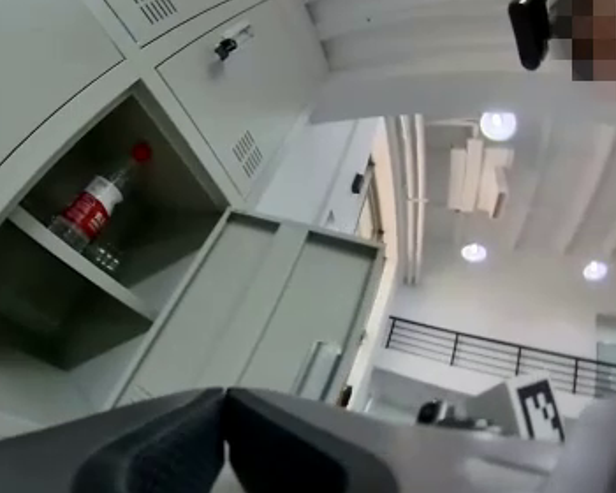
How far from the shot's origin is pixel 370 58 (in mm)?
1437

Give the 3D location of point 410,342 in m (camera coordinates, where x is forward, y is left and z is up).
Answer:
(5.971, -2.378, -2.086)

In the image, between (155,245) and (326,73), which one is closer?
(155,245)

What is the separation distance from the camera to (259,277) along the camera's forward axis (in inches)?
14.24

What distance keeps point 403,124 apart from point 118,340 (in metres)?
4.36

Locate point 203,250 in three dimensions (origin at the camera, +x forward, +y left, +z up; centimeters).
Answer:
(38.6, 15.9, -0.6)

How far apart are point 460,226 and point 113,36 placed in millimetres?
6304

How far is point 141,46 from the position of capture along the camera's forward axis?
0.25m

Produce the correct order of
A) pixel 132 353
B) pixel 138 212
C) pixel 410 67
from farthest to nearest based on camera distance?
pixel 410 67
pixel 138 212
pixel 132 353

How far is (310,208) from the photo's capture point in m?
1.72

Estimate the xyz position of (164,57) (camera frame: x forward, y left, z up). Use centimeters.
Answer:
(28.0, 17.3, 26.3)

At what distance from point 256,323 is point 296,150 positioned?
132.5 cm

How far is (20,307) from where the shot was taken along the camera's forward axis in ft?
1.17

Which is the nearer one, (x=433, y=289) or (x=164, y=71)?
(x=164, y=71)

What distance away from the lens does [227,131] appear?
40.8 centimetres

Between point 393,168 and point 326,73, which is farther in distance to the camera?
point 393,168

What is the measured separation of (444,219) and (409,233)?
0.78 m

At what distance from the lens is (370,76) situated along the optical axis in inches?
54.66

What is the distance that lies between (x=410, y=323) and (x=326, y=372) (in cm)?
654.5

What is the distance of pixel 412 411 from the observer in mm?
5018

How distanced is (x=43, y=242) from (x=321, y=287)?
0.36 m

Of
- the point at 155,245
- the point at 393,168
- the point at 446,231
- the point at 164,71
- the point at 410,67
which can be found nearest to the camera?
the point at 164,71

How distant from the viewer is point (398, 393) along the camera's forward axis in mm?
5285
